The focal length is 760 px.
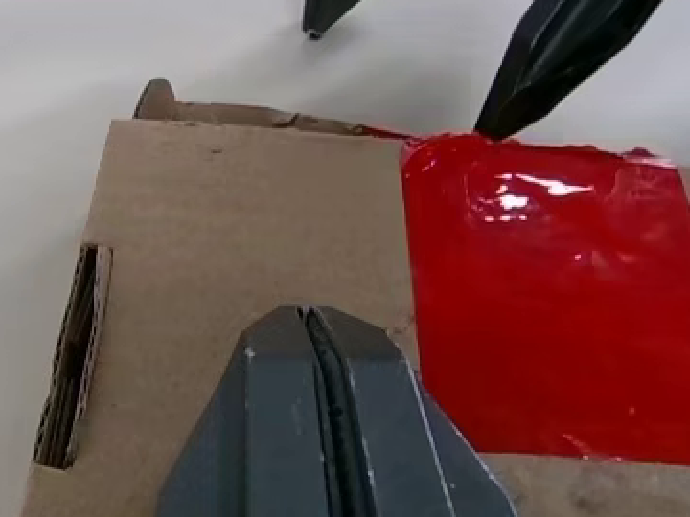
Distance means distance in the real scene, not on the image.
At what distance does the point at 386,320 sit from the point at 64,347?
4.6cm

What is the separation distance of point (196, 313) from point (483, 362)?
0.04 meters

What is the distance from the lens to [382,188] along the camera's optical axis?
12.8cm

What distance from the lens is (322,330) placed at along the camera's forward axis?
0.09 m

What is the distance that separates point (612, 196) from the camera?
0.13 m

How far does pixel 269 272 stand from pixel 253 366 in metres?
0.04

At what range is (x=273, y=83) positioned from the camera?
230mm

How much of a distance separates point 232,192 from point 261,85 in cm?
11.5

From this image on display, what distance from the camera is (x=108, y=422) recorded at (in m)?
0.09

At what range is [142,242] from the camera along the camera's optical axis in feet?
0.37

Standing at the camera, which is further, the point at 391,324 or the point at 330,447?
the point at 391,324

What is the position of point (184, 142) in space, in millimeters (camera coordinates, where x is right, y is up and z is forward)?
(-27, 20, 128)

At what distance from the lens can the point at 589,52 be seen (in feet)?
0.54

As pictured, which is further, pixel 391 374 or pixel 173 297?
pixel 173 297

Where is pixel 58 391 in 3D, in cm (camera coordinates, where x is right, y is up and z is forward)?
(-3.8, -1.8, 9.7)

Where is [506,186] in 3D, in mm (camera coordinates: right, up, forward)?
(27, 12, 132)

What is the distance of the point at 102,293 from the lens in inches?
4.22

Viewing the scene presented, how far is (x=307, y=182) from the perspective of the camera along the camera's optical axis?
0.13 metres

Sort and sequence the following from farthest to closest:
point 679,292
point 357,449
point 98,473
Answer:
1. point 679,292
2. point 98,473
3. point 357,449

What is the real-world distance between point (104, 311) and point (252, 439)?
51 mm

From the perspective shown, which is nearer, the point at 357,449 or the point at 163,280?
the point at 357,449

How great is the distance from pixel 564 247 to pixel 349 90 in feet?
0.40

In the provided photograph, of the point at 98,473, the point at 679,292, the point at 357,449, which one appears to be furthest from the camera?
the point at 679,292
